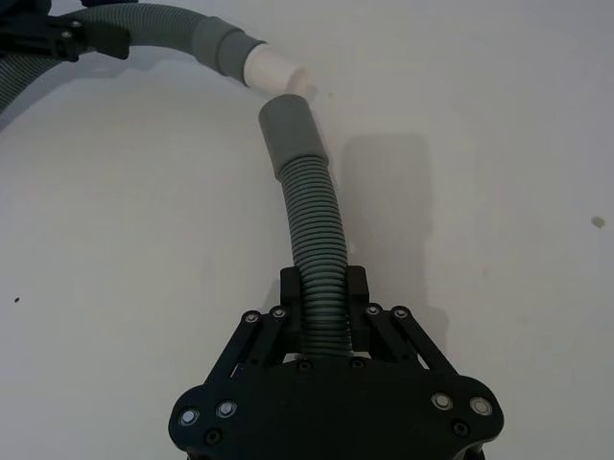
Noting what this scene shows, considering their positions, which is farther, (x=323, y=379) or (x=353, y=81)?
(x=353, y=81)

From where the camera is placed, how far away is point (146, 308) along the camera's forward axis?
0.587 ft

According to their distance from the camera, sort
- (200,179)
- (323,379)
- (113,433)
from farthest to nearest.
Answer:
(200,179) → (113,433) → (323,379)

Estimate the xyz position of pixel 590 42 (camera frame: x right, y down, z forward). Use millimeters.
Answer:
(166, -110, 220)

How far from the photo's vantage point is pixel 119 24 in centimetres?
20.2

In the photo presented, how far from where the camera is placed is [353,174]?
0.206m

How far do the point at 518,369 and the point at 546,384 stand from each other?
0.012 meters

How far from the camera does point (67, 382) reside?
0.554 ft

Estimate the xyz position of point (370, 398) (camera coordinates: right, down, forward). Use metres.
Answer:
(0.016, 0.044, 0.098)

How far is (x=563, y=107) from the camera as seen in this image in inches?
8.21

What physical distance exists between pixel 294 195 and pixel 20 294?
5.80 inches

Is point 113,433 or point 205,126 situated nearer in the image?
point 113,433

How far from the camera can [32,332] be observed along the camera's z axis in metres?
0.179

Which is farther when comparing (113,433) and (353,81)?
(353,81)

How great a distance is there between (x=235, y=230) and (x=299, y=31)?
0.143 m

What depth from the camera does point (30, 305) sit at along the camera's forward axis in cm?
18.5

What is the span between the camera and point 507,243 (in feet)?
0.611

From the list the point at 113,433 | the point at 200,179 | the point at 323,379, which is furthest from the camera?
the point at 200,179

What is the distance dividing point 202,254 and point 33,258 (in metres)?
0.094

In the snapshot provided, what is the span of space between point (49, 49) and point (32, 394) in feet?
0.568

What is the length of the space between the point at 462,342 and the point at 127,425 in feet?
0.503

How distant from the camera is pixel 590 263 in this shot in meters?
0.179

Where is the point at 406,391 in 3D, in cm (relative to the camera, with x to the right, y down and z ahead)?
(2.6, 4.3, 10.0)
